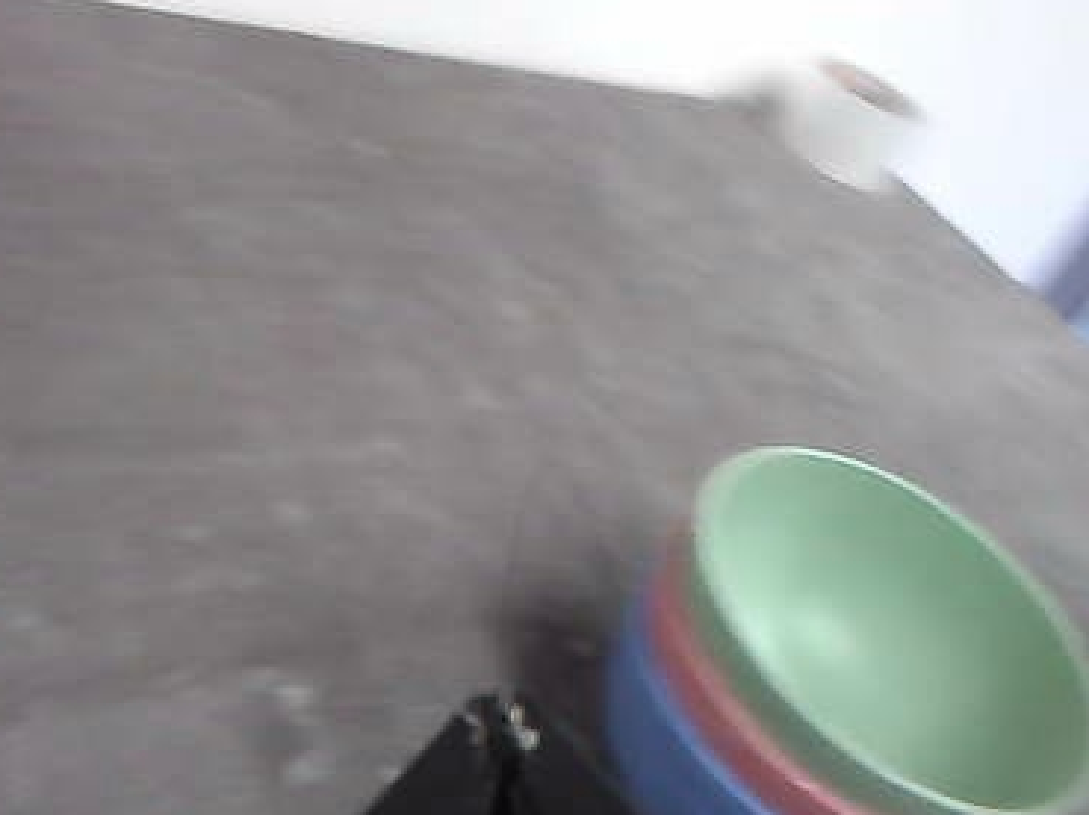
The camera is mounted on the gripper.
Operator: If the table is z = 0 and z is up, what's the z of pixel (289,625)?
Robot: 0.0 inches
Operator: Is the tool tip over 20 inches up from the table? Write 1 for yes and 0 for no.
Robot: 0
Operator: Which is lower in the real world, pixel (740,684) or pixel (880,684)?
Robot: pixel (880,684)
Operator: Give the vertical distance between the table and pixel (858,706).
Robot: 1.5 inches
